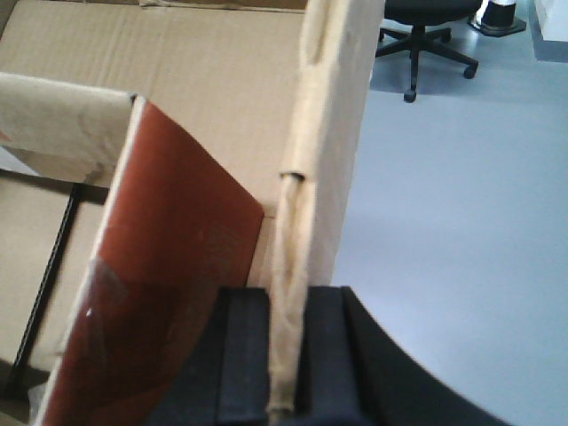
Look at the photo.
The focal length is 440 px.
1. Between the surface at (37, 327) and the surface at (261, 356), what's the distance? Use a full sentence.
The distance separating the surface at (37, 327) and the surface at (261, 356) is roughly 25.1 cm.
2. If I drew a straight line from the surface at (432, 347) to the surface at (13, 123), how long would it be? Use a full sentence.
A straight line from the surface at (432, 347) to the surface at (13, 123) would be 123.6 cm long.
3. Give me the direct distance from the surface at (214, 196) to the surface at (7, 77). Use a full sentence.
The vector from the surface at (214, 196) to the surface at (7, 77) has a length of 9.5 cm.
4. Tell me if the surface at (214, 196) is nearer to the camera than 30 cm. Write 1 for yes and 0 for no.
1
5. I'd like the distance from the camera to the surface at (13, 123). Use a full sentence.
The camera is separated from the surface at (13, 123) by 21.5 cm.
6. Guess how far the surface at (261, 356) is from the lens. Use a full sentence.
The surface at (261, 356) lies at roughly 8.7 cm from the camera.
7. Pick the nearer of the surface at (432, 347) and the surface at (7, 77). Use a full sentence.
In the depth comparison of the surface at (432, 347) and the surface at (7, 77), the closer one is the surface at (7, 77).
